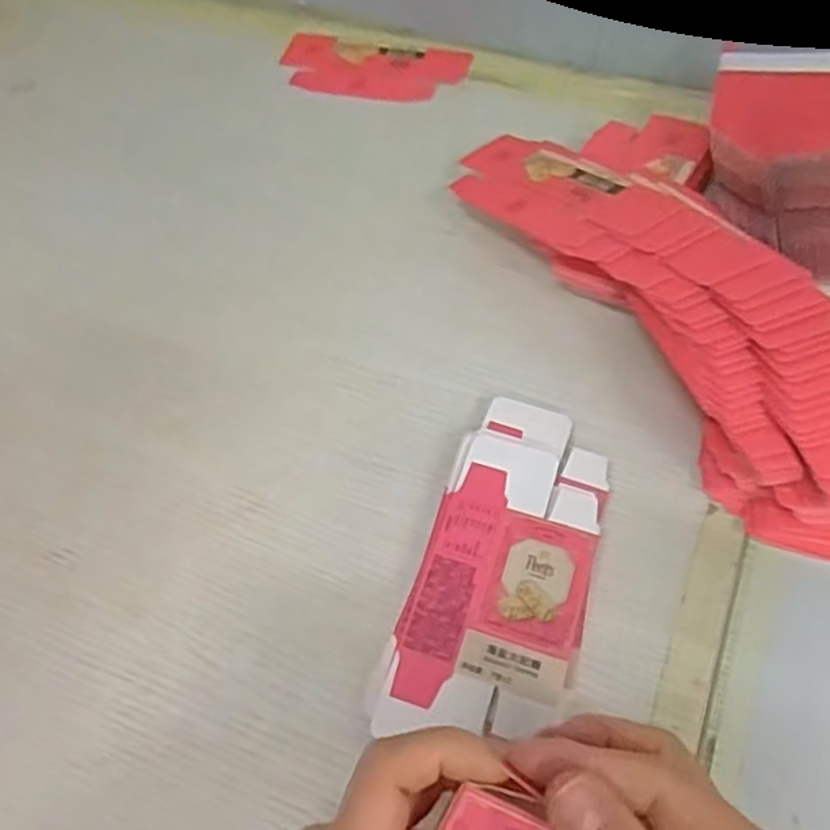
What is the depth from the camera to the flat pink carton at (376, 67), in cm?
65.8
